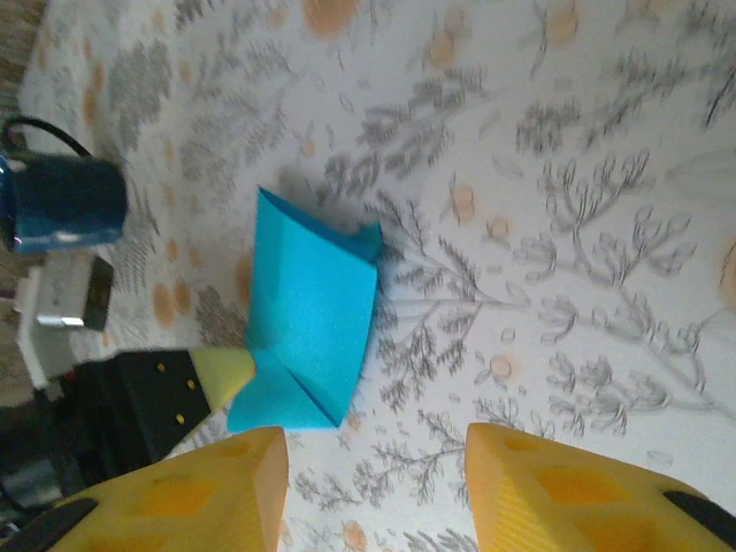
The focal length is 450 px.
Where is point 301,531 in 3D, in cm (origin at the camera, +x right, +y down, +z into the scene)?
(-4.5, 16.5, 28.6)

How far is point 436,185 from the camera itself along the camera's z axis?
0.19 metres

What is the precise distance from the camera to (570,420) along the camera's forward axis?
162 mm

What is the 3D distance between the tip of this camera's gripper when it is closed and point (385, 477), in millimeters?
153

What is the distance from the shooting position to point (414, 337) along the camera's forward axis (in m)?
0.21

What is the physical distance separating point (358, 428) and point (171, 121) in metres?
0.27

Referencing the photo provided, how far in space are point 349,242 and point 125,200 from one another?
30.7 centimetres

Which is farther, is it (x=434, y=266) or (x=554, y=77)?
(x=434, y=266)

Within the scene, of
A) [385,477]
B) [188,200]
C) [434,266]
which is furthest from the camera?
[188,200]

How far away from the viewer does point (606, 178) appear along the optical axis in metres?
0.14

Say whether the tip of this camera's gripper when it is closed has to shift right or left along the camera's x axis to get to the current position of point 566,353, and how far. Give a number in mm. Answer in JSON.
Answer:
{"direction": "right", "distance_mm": 69}

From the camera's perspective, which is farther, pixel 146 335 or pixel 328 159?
pixel 146 335

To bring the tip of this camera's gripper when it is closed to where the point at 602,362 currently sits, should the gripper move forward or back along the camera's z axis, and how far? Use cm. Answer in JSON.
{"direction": "forward", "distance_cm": 5.9}

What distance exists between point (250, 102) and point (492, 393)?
215 mm

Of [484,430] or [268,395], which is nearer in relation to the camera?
[484,430]

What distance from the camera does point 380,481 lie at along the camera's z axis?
0.763 ft

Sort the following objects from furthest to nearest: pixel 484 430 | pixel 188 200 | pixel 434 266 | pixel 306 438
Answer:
pixel 188 200, pixel 306 438, pixel 434 266, pixel 484 430

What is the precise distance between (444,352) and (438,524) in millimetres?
85

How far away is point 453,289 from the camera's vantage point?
0.19 metres

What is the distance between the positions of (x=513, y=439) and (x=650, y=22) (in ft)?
0.43

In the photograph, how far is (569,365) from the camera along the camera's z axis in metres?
0.16

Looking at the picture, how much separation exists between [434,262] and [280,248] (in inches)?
3.45

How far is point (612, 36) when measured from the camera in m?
0.14

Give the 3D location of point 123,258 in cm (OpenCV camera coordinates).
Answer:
(-24.6, -1.7, 44.3)

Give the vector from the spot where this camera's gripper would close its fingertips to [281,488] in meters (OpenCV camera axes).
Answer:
(-0.019, 0.007, -0.005)

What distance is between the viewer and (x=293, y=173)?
251mm

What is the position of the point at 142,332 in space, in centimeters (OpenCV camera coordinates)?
(-22.2, 5.5, 43.2)
